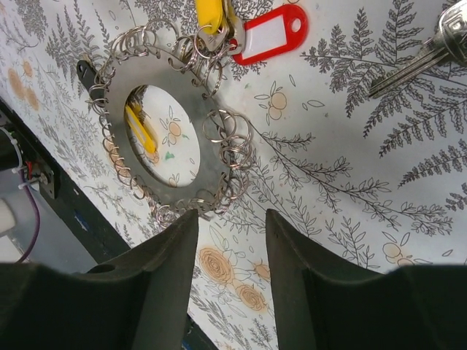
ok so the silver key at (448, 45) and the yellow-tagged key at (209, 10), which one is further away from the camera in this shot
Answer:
yellow-tagged key
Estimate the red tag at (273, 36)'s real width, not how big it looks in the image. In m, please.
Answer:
0.022
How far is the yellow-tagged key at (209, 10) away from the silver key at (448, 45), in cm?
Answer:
11.8
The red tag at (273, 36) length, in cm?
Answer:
3.8
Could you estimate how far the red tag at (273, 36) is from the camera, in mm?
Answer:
152
